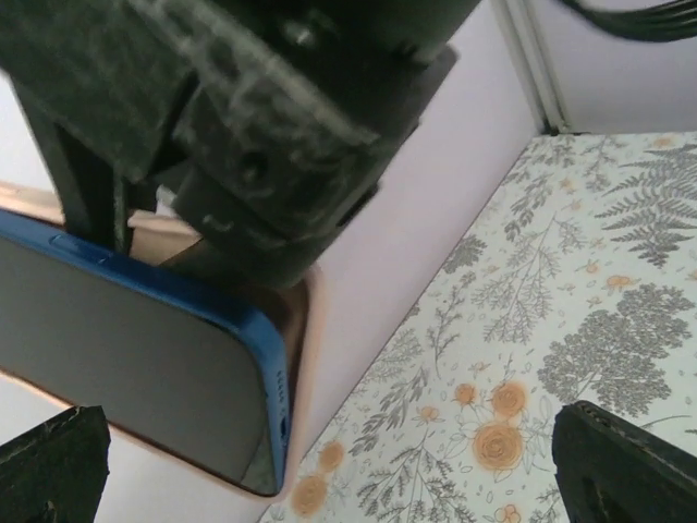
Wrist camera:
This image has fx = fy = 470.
In image terms, is the phone @ column 96, row 327 left of the end effector? True or false?
True
Is the phone @ column 96, row 327 still farther away than 2 in along the line the tool tip is pointing? True or false?
False
